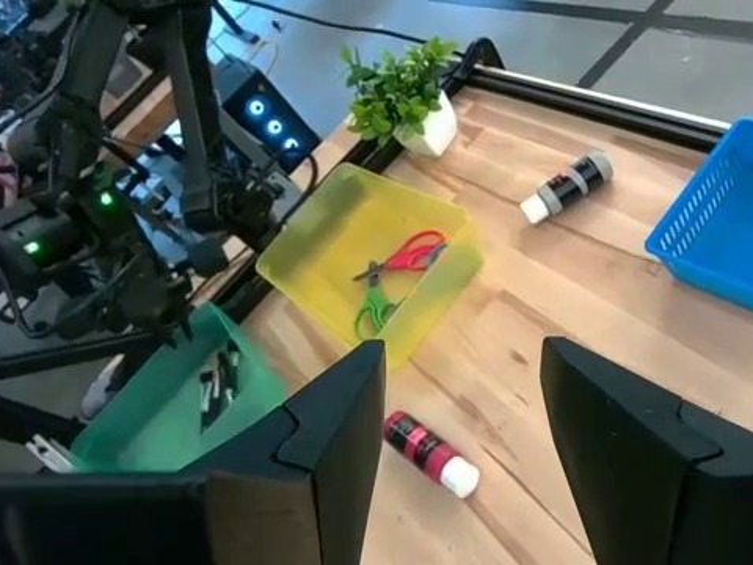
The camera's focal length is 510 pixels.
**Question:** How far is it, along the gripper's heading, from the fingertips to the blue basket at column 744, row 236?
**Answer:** 0.330 meters

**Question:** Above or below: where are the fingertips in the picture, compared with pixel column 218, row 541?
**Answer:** Above

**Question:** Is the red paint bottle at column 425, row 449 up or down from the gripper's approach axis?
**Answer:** Down

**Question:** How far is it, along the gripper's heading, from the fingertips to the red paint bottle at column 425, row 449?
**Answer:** 0.269 meters

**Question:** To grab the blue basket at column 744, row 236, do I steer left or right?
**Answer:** Right

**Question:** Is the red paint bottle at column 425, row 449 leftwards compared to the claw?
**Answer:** Yes

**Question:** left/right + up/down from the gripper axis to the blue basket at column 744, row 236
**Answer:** Right by 0.265 meters / down by 0.064 meters

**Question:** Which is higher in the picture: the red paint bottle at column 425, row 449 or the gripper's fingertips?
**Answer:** The gripper's fingertips

